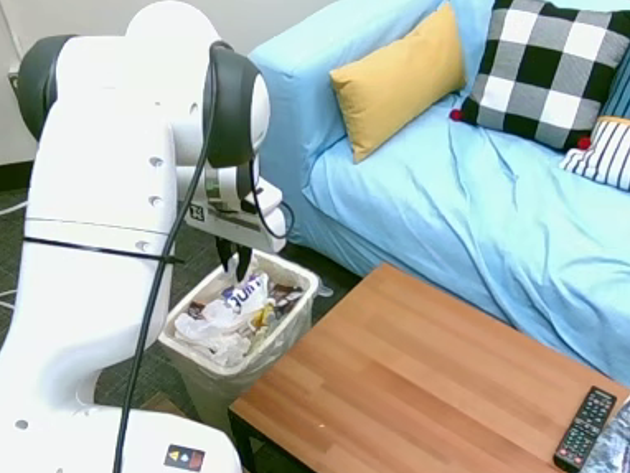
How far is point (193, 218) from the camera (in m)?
1.17
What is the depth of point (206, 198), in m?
0.98
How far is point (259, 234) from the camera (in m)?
1.11
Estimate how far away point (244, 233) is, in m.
1.13
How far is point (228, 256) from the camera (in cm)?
119.3
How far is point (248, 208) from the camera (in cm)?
107.1
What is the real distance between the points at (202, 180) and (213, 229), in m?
0.22
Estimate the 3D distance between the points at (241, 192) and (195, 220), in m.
0.23
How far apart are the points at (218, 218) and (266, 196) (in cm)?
11.1
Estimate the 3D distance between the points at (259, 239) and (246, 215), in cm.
5.3
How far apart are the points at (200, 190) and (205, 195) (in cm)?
1.2
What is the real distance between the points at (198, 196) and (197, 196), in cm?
0.2
